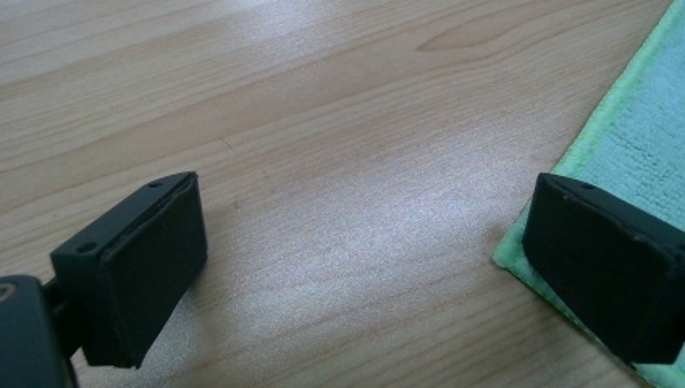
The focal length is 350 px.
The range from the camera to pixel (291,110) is 11.7 cm.
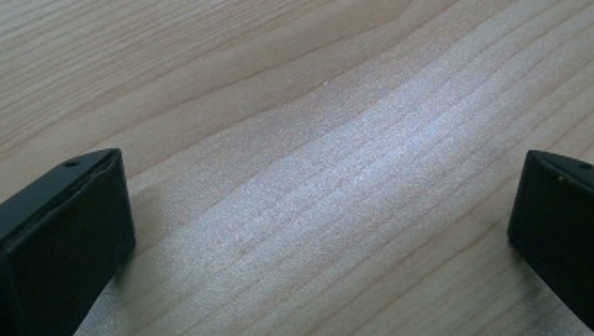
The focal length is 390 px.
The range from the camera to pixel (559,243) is 7.3 cm.
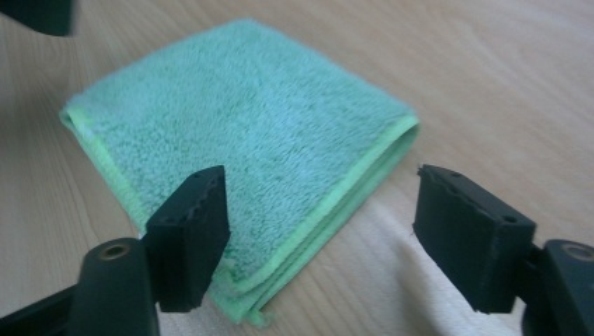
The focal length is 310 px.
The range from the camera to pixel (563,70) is 15.7 cm.
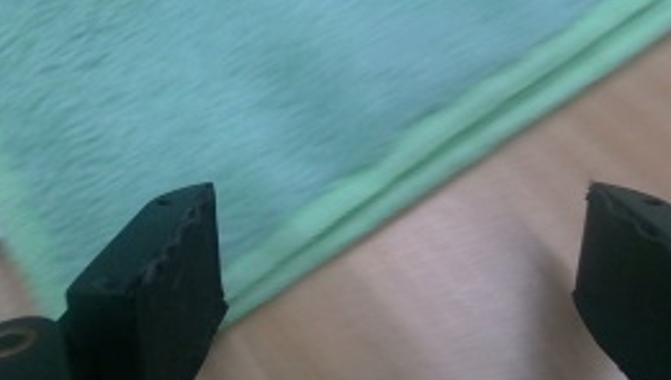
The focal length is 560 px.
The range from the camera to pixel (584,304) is 10.2 cm.
